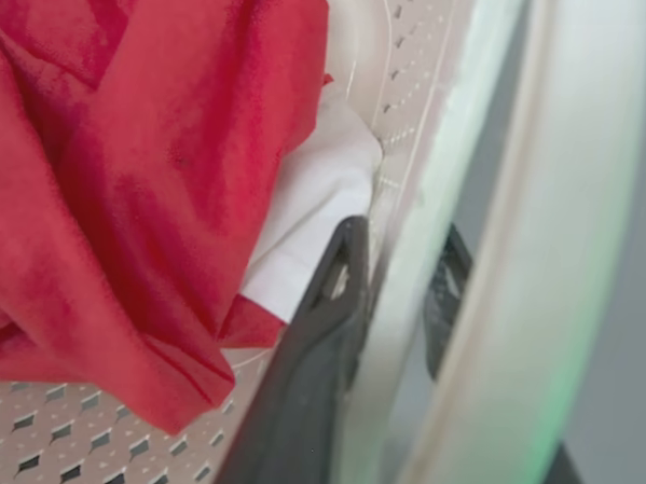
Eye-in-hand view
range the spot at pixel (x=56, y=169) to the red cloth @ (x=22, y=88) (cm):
3.1
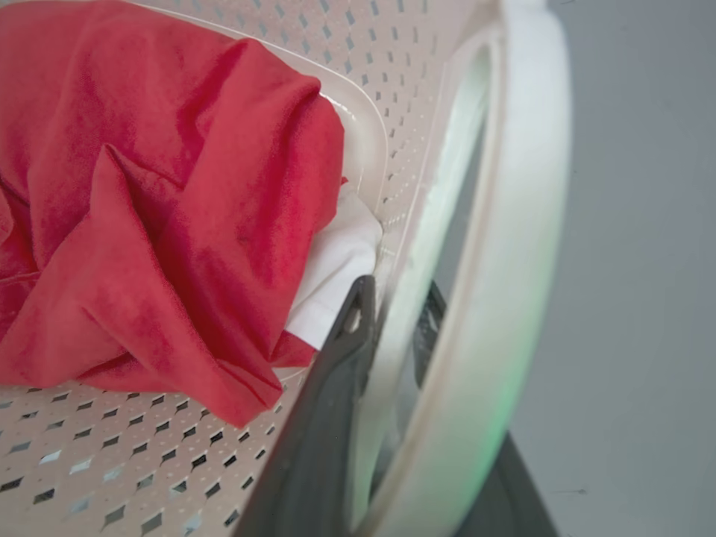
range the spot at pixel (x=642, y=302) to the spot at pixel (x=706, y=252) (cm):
19.2
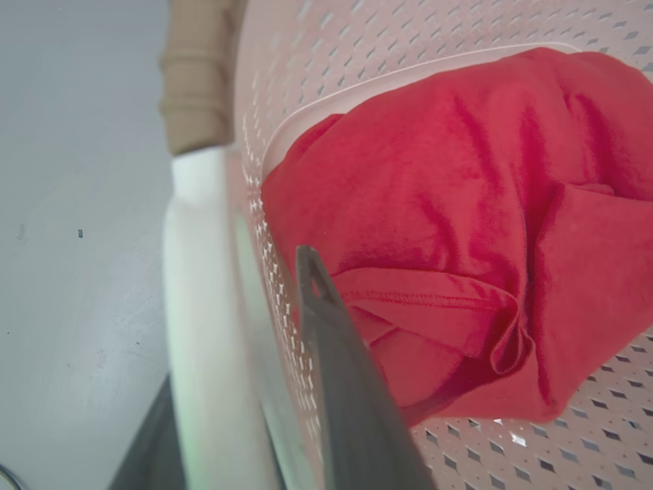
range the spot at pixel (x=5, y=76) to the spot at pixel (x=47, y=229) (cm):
20.2
